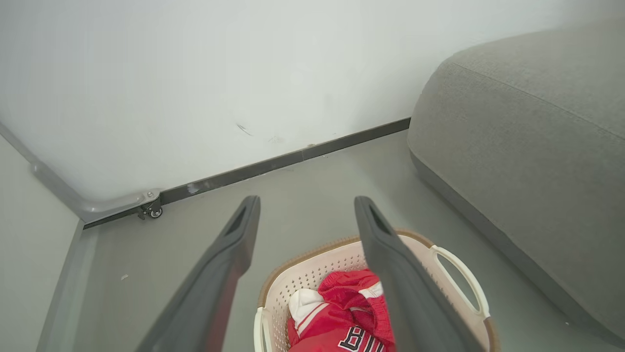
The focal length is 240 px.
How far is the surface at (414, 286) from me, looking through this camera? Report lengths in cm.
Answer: The depth is 6.1 centimetres.
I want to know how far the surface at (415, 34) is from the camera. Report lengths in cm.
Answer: Close to 66.1 centimetres.
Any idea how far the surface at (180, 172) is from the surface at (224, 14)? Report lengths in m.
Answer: Roughly 0.431 metres.
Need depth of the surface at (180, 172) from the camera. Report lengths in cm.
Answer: The camera is 69.0 centimetres from the surface at (180, 172).
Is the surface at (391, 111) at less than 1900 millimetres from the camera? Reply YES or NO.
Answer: YES
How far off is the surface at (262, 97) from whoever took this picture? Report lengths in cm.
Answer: 63.8 centimetres from the camera.
